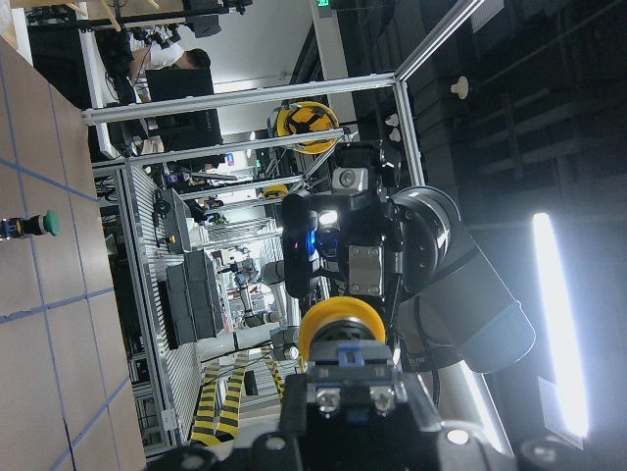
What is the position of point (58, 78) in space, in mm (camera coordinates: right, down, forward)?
(-1015, -623, 1783)

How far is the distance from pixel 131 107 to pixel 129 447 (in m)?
0.866

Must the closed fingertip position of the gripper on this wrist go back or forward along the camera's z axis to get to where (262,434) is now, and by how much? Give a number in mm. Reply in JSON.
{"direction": "back", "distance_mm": 43}

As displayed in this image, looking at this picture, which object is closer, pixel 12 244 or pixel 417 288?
pixel 417 288

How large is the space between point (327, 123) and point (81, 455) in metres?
1.637

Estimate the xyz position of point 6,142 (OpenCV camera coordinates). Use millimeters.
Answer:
(-502, -153, 734)

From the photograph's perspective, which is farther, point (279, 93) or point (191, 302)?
point (191, 302)

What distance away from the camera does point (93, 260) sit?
109.5 centimetres

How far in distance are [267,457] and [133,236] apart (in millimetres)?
1827

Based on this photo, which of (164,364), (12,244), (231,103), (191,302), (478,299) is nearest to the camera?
(478,299)

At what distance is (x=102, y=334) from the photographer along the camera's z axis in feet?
3.438

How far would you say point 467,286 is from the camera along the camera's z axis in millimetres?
421

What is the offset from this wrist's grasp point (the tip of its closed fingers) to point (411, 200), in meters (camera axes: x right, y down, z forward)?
(0.057, -0.084, 0.169)

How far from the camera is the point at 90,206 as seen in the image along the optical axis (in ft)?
3.790

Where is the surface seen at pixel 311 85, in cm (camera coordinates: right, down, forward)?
(-1.5, -43.6, 130.8)

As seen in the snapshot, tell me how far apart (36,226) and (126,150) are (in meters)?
1.422

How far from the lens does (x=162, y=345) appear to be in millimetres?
1791

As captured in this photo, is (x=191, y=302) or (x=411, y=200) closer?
(x=411, y=200)

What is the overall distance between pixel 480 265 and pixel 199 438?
167.2 centimetres

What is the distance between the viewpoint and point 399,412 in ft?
0.401

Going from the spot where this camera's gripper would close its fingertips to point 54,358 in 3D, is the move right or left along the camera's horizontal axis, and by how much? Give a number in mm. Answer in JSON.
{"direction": "left", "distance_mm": 456}

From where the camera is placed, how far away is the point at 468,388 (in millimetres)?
526

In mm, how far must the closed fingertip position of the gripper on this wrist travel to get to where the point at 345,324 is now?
34

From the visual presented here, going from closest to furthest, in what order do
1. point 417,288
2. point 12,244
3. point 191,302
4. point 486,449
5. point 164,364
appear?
point 486,449 → point 417,288 → point 12,244 → point 164,364 → point 191,302

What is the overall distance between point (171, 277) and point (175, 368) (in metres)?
0.387

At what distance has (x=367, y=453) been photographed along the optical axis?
108mm

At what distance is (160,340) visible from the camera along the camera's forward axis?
1.792m
